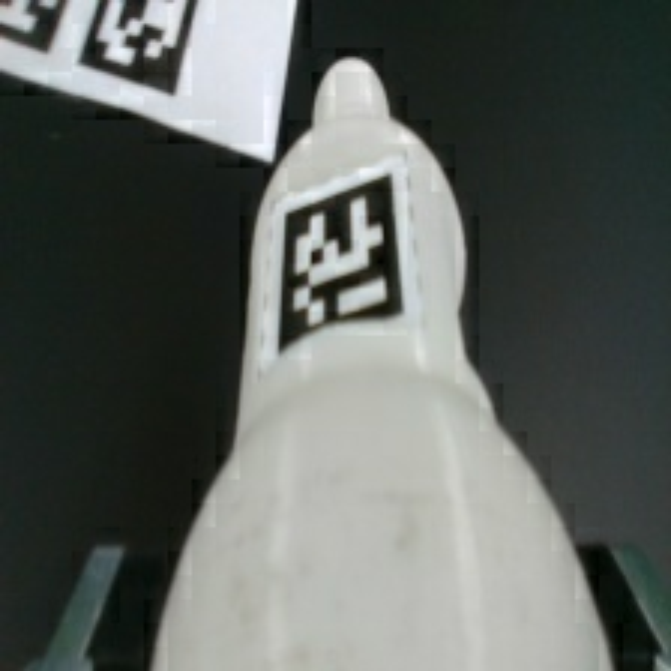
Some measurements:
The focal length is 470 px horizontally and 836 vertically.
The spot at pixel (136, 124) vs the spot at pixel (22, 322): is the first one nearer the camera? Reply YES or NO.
NO
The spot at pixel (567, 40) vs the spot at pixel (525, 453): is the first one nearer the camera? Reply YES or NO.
NO
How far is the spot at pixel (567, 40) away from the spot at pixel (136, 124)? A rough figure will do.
about 23 cm
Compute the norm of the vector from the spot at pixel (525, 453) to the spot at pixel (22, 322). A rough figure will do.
about 20 cm
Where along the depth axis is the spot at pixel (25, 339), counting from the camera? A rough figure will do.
about 18 cm
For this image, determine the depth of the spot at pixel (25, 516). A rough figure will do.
about 16 cm
